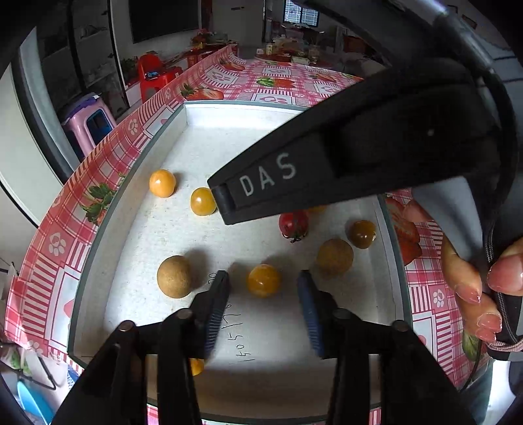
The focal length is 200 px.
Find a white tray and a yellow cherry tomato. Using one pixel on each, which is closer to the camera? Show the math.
White tray: pixel (284, 381), depth ≈ 9.5 cm
Yellow cherry tomato: pixel (202, 201), depth ≈ 14.4 cm
Comparison: 9.5 < 14.4
Answer: white tray
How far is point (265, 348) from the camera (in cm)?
10.6
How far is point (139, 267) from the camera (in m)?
0.129
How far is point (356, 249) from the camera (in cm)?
14.8
